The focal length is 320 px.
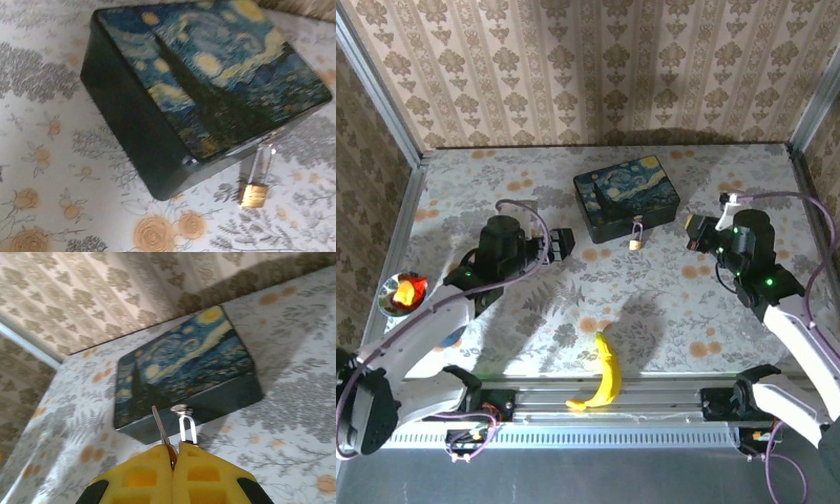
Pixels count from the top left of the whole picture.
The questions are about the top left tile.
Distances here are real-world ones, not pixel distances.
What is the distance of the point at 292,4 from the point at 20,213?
0.645 meters

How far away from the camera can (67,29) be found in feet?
1.299

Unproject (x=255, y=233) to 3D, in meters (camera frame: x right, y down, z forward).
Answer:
(0.094, 0.116, 0.332)

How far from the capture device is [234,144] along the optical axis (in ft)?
0.895

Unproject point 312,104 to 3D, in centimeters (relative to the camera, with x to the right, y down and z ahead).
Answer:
(16.1, -2.4, 35.4)

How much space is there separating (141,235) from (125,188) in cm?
4.8

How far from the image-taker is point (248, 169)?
380 mm

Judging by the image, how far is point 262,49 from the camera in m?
0.377

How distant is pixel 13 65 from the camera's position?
337 mm

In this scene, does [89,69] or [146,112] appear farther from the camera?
[89,69]

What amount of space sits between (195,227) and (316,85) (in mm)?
224

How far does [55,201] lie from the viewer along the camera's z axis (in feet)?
0.899

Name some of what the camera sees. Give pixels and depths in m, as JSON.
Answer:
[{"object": "small brass padlock", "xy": [255, 193], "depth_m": 0.337}, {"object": "painted box", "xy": [203, 87], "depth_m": 0.299}]

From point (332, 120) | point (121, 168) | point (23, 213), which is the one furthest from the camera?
point (332, 120)

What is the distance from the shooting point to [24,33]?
36.7 cm

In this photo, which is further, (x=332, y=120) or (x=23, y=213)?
(x=332, y=120)

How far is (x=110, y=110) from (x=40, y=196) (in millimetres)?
106

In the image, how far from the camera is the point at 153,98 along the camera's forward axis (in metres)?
0.268
